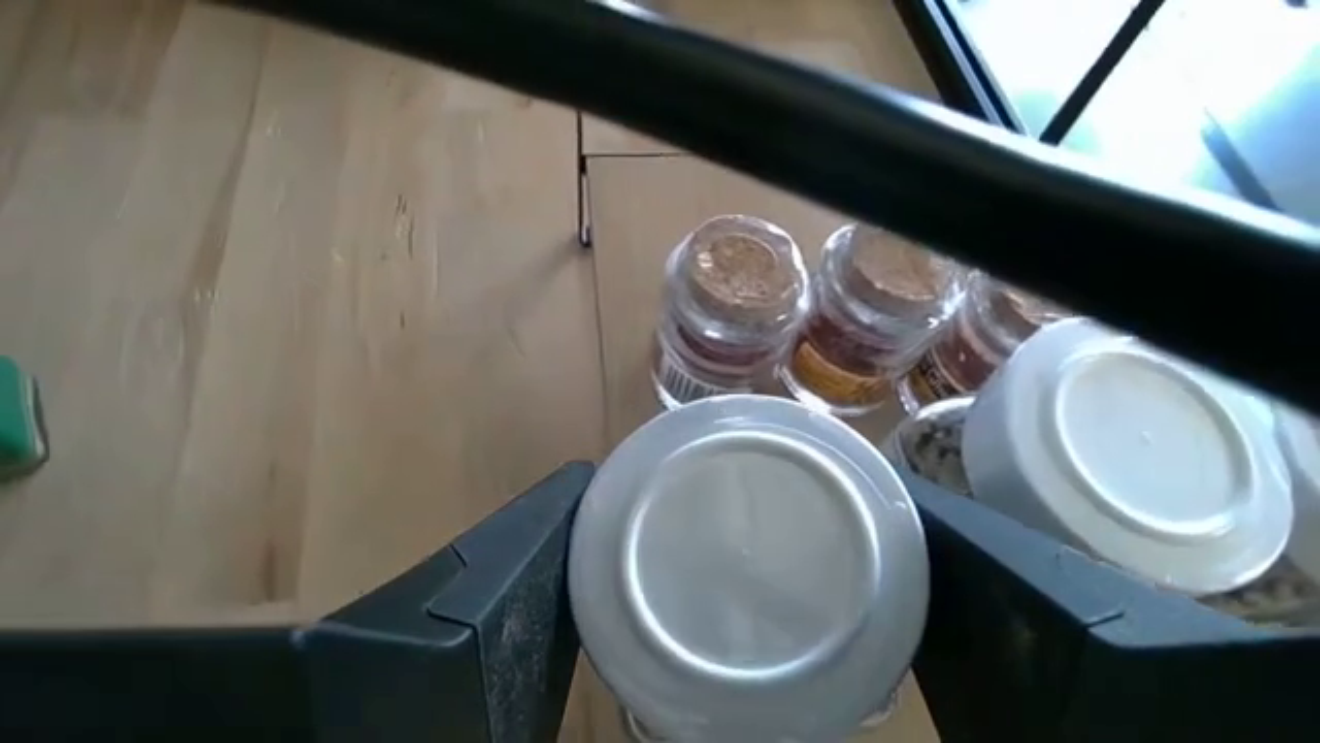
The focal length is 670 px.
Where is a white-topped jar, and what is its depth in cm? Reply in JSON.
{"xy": [749, 541], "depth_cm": 8.1}
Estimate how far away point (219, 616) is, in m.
0.211
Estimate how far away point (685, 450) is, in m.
0.086
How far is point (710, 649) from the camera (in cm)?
7.6
